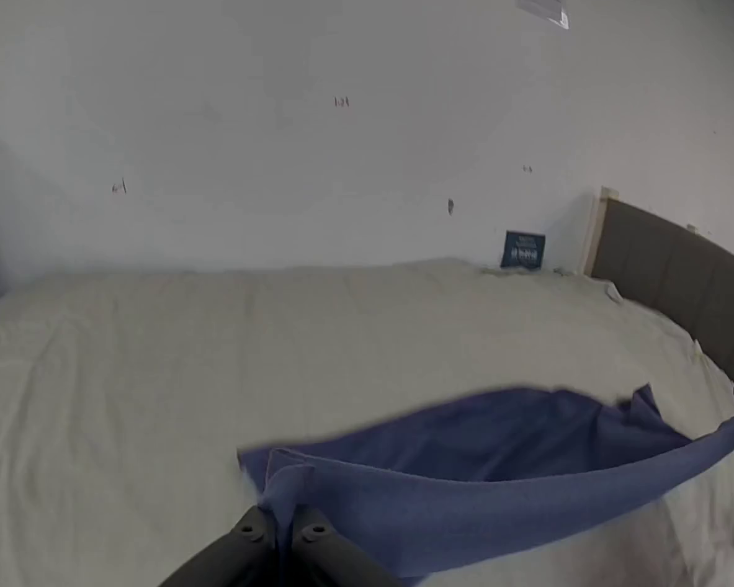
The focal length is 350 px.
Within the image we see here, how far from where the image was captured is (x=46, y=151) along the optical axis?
71.0 centimetres

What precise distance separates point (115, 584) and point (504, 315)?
812 millimetres

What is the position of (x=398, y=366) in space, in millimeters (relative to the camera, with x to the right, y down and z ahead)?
(51, 112, 546)

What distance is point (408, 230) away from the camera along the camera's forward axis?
3.526 feet

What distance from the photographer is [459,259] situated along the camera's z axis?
1145mm

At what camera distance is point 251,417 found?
1.314 feet

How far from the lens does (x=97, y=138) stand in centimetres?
75.3

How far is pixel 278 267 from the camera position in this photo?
40.42 inches

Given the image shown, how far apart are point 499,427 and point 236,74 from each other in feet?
3.234

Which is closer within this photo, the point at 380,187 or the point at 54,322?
the point at 54,322

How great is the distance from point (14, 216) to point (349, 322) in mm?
1143

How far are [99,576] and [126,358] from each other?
1.247 ft

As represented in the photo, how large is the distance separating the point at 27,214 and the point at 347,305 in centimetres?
106.8

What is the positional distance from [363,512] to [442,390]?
0.403 m

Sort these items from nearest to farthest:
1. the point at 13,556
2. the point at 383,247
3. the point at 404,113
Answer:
the point at 13,556 < the point at 404,113 < the point at 383,247

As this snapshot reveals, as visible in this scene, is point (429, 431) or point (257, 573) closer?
point (257, 573)

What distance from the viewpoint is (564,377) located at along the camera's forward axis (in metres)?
0.558

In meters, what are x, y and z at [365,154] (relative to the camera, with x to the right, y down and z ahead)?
(0.010, -0.394, 0.963)

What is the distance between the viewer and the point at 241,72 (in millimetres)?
800

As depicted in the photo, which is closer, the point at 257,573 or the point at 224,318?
the point at 257,573

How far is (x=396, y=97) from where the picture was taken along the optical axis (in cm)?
91.8

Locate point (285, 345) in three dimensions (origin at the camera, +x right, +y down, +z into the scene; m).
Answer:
(-0.134, 0.085, 0.568)

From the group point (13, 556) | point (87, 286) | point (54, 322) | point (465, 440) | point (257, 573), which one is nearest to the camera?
point (257, 573)
